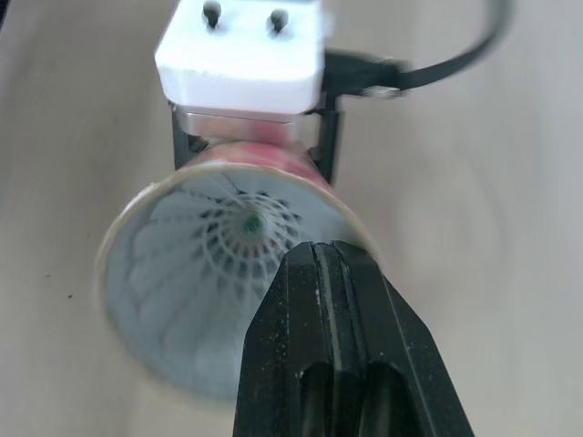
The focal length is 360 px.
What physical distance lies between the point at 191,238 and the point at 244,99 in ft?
0.18

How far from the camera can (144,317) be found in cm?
9.9

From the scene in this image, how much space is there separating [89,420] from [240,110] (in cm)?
18.0

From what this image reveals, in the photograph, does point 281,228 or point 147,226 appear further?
point 281,228

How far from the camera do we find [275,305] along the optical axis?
0.07m

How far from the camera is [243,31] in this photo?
0.10m

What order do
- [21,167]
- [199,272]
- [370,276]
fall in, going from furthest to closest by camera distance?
[21,167]
[199,272]
[370,276]

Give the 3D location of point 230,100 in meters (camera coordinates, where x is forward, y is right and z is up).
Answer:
(0.102, -0.018, 0.034)

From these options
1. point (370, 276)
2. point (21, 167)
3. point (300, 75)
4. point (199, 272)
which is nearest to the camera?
point (370, 276)

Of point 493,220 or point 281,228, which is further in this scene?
point 493,220

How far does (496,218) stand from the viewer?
0.26 metres

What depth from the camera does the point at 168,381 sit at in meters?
0.09

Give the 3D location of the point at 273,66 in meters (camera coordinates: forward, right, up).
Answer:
(0.098, -0.006, 0.043)

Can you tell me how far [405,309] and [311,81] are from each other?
2.59 inches

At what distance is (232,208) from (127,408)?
12.6 cm

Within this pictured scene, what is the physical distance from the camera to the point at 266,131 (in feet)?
0.36

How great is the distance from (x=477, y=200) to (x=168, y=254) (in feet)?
0.75

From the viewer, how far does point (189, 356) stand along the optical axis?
0.10m

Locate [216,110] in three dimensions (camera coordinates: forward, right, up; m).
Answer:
(0.105, -0.023, 0.032)

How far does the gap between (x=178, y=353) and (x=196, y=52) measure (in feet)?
0.28

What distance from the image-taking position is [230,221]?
0.485 ft

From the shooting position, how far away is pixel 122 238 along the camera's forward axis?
0.09 meters

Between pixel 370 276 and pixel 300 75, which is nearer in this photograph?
pixel 370 276
